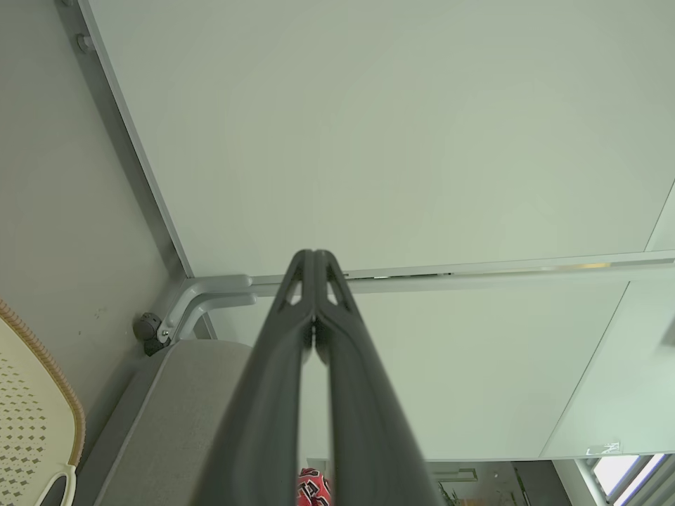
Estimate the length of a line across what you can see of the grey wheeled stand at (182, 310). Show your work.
Actual size ≈ 30.5 cm
Edge pixels: (136, 335), (249, 276)
Apparent size = √((249 - 136)² + (335 - 276)²) = 127 px
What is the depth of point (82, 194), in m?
0.668
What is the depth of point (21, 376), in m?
0.410
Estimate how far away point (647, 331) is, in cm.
94.8
